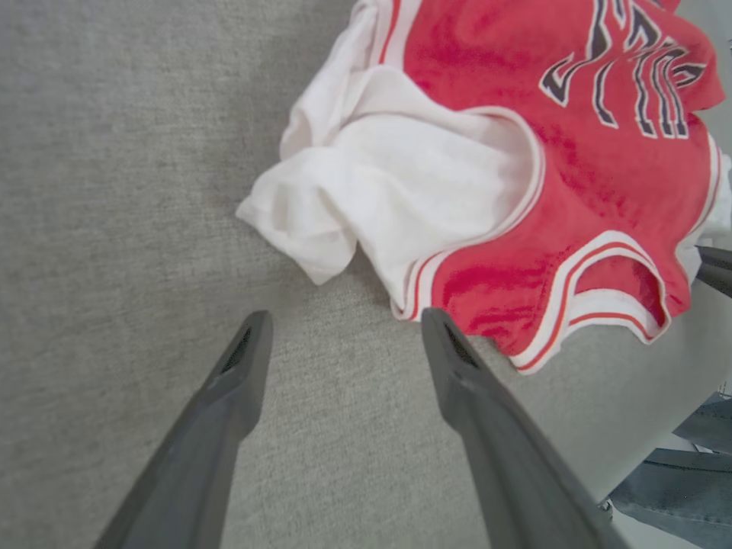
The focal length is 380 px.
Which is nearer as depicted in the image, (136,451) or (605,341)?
(136,451)

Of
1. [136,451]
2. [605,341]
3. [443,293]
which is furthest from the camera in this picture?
[605,341]

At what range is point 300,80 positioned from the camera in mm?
146

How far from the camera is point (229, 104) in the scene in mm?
133

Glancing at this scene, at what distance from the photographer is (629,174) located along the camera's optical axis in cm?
24.7

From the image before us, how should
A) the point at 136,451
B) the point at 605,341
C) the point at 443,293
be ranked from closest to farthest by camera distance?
the point at 136,451 → the point at 443,293 → the point at 605,341

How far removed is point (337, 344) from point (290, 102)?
0.097m

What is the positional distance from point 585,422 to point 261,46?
269mm

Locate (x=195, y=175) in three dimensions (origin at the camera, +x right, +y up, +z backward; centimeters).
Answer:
(-5.9, 3.4, -12.7)

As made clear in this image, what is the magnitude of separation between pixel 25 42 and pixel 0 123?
2.8 cm

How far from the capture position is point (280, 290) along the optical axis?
13.9 cm

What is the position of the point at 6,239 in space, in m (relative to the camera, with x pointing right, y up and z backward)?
(-0.106, 0.010, -0.103)

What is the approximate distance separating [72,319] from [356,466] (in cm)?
11.7

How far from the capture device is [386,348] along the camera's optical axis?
0.526ft

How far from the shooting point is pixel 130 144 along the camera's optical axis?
11.8 cm

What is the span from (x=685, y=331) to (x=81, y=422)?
1.293 feet

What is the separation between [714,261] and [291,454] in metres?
0.365

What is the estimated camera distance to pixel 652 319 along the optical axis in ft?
0.884

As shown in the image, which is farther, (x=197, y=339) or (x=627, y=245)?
(x=627, y=245)

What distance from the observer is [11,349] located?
0.103 metres

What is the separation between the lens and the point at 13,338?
0.103m

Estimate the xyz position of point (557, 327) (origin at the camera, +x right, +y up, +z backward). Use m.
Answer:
(0.103, -0.029, -0.207)

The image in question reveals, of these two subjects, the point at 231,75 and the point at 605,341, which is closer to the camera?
the point at 231,75
